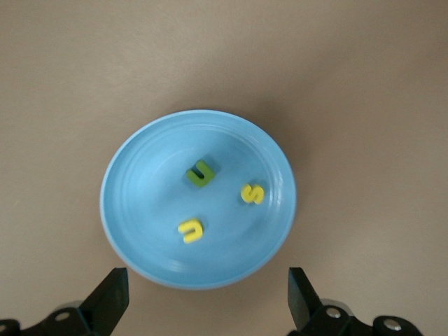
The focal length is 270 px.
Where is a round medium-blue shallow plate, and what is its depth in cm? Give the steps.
Location: (139, 211)
Opposite edges: (100, 199), (296, 199)
Apparent size = 296 - 100 = 196 px
Actual size: about 19.6 cm
Depth = focal length * actual size / apparent size = 270 * 19.6 / 196 = 27.0 cm
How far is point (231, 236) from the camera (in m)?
0.313
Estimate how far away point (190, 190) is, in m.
0.291
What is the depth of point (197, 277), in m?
0.309
